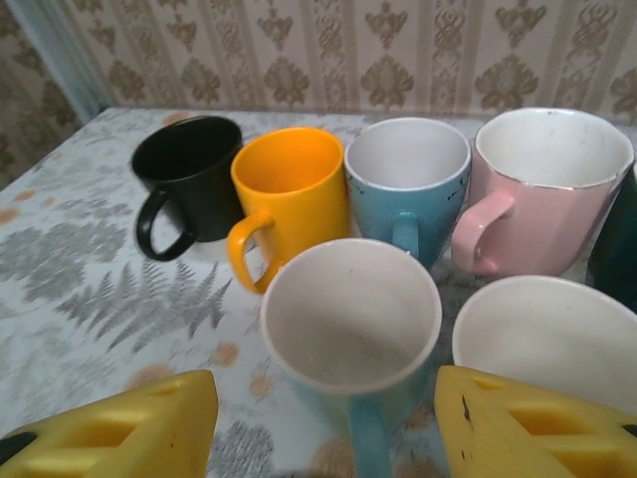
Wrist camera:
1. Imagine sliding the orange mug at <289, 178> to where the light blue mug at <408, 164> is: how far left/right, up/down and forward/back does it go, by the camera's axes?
right by 9.1 cm; up by 0.6 cm; back by 3.1 cm
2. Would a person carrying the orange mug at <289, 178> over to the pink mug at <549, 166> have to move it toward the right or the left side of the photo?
right
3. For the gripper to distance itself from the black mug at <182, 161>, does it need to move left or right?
right
